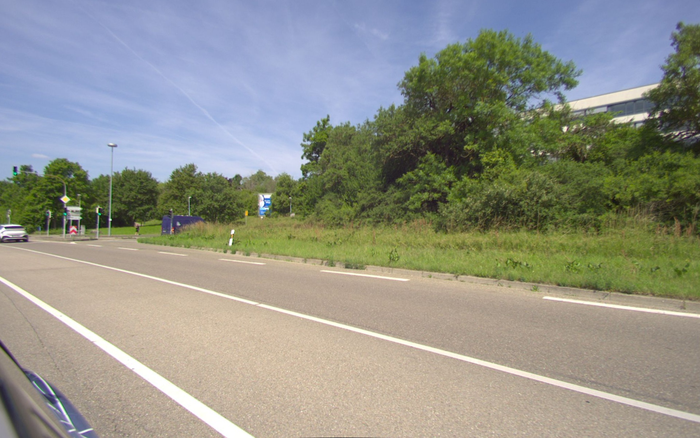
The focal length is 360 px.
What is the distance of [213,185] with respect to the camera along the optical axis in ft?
226

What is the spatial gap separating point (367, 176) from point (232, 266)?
55.9 feet

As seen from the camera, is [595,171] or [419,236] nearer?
[419,236]

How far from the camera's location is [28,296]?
302 inches

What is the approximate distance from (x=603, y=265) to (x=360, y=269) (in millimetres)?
6062

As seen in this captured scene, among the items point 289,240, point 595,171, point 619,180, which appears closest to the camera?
point 619,180

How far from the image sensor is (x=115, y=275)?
1073 centimetres

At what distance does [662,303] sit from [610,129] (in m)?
18.8

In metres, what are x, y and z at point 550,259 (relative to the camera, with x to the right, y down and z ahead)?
(5.54, 1.09, 9.80)

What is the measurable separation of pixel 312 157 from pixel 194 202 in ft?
112

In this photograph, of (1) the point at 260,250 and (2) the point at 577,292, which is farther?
(1) the point at 260,250

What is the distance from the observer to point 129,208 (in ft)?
253

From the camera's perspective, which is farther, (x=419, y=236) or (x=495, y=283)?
(x=419, y=236)

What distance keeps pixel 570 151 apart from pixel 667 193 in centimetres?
965

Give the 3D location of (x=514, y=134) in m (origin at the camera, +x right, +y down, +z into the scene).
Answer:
(8.47, -4.03, 18.16)

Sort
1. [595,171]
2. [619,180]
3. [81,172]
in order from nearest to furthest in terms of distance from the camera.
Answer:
[619,180], [595,171], [81,172]

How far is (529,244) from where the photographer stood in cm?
1082

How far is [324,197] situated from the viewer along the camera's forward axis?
100ft

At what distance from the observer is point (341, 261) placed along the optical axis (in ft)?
37.7

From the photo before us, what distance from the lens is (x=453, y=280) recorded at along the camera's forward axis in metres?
8.86

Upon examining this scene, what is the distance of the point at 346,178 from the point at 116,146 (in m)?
36.7

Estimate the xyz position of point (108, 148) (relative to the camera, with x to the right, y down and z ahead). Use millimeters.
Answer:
(-31053, -8853, 47938)

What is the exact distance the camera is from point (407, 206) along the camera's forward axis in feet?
70.9
